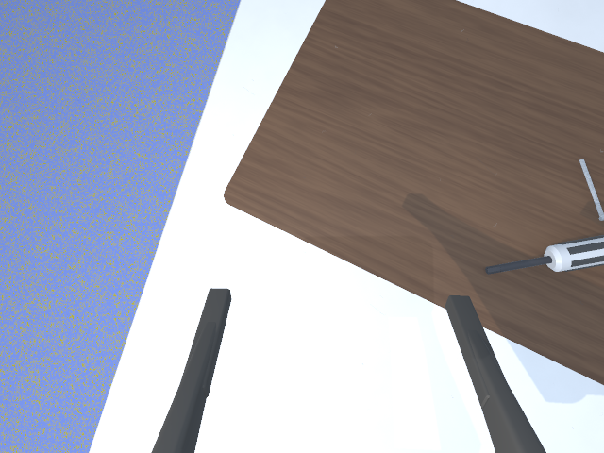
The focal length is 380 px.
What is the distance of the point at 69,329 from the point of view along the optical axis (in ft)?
3.56

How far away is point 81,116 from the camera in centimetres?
119.8

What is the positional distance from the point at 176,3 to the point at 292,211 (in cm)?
122.2

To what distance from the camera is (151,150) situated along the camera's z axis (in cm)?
115.9

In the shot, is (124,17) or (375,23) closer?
(375,23)

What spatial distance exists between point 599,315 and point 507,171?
13.8 centimetres

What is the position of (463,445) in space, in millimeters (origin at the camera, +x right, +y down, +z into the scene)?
(128, 174, 298)

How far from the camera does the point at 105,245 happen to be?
1120 millimetres

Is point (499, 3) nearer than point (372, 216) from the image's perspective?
No

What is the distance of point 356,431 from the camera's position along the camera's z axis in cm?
30.6

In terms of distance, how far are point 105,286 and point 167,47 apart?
773 millimetres

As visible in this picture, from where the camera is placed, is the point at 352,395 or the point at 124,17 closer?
the point at 352,395

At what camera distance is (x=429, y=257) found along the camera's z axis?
0.32m

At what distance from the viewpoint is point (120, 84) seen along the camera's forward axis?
1.21m

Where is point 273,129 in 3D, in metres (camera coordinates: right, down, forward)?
(-0.027, -0.091, 0.355)

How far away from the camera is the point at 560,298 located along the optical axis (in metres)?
0.31

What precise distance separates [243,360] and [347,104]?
0.25m

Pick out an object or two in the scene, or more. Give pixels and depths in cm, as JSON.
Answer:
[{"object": "hex key", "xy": [592, 190], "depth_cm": 31.9}, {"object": "screwdriver", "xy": [562, 257], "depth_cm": 29.4}]
